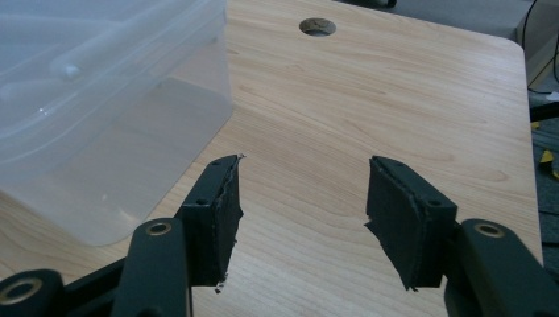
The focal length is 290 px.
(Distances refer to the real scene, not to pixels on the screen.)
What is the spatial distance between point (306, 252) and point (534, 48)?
154.0 centimetres

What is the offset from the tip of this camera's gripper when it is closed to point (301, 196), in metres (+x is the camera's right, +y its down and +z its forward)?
(0.009, 0.023, 0.112)

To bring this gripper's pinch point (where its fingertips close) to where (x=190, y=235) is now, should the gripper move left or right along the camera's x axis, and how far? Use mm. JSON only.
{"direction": "left", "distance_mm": 31}

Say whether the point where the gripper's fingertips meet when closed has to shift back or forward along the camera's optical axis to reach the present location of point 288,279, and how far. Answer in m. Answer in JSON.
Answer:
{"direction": "forward", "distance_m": 0.074}

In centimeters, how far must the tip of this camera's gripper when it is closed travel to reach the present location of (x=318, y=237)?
10.6

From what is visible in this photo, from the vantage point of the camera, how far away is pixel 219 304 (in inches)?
6.94

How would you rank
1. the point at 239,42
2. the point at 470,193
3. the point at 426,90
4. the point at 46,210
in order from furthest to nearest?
1. the point at 239,42
2. the point at 426,90
3. the point at 470,193
4. the point at 46,210

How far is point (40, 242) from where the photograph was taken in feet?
0.651

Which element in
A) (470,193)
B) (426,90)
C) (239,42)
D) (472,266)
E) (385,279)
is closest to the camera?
(472,266)

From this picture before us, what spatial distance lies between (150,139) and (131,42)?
6.4 cm

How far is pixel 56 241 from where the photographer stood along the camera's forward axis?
0.199 meters

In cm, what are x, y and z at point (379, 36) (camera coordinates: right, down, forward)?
(13.0, -15.8, 37.1)

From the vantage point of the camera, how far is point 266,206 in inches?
8.59

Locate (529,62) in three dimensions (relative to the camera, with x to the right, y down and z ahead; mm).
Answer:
(1042, -397, 1185)

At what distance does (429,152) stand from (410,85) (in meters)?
0.094

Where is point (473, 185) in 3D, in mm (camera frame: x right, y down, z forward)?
(158, 22, 231)

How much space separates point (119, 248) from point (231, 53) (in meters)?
0.246

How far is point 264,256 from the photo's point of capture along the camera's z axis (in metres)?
0.195

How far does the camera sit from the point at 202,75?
0.700 ft

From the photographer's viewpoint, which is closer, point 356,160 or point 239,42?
point 356,160

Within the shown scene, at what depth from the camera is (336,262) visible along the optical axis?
0.635 feet

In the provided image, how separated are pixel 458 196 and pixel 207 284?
0.219 m

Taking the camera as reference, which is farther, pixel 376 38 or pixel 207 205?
pixel 376 38

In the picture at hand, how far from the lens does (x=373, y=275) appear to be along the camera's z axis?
0.188m

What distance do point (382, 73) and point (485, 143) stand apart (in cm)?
12.6

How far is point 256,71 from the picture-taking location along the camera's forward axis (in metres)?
0.322
